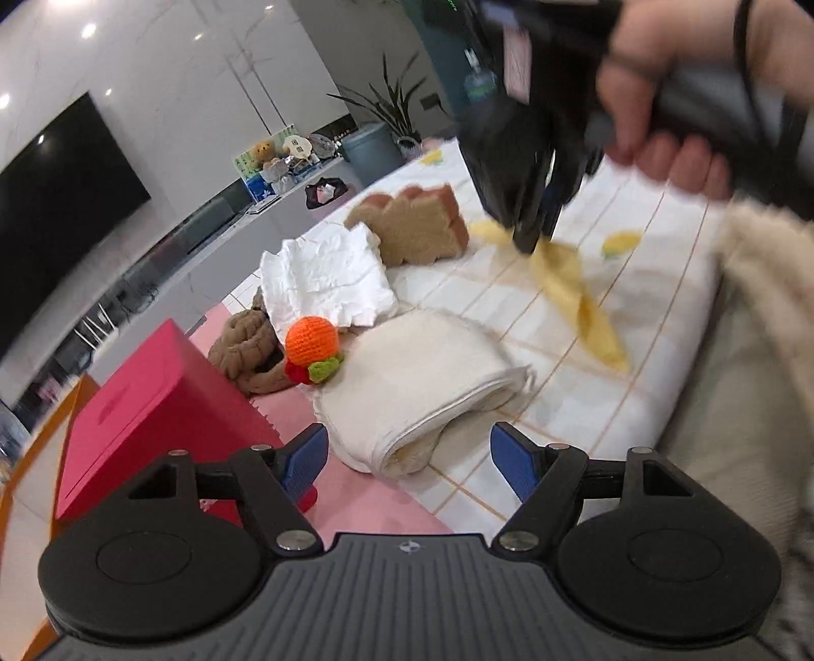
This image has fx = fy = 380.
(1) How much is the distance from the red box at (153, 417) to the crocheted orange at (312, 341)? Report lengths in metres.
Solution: Estimated: 0.138 metres.
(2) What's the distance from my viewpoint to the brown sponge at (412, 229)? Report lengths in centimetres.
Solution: The brown sponge at (412, 229) sits about 33.5 centimetres away.
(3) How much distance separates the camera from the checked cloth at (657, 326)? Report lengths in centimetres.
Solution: That's 19.7 centimetres.
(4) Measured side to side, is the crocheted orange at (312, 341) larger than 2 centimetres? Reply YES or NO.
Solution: YES.
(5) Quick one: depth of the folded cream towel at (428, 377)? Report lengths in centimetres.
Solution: That's 24.0 centimetres.
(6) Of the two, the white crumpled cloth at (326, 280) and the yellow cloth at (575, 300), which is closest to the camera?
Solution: I'd say the yellow cloth.
